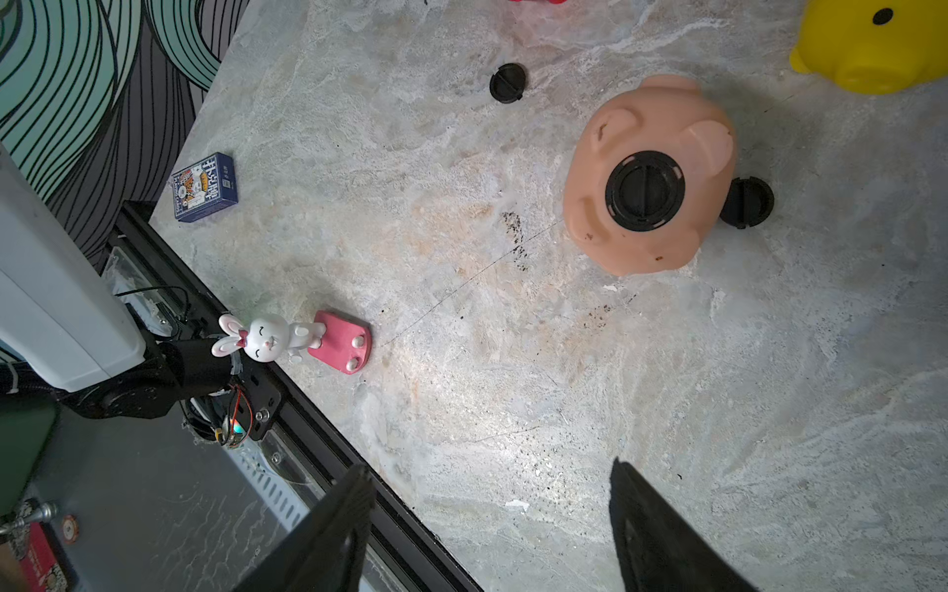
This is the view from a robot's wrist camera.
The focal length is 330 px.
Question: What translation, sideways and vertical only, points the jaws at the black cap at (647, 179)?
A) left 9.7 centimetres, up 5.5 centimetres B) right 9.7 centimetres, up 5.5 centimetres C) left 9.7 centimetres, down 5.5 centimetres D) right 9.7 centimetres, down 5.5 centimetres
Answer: B) right 9.7 centimetres, up 5.5 centimetres

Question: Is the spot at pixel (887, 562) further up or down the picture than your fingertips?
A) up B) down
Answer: B) down

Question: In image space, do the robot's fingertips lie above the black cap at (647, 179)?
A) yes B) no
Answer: B) no

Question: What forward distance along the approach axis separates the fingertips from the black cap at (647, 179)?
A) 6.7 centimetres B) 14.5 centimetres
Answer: B) 14.5 centimetres

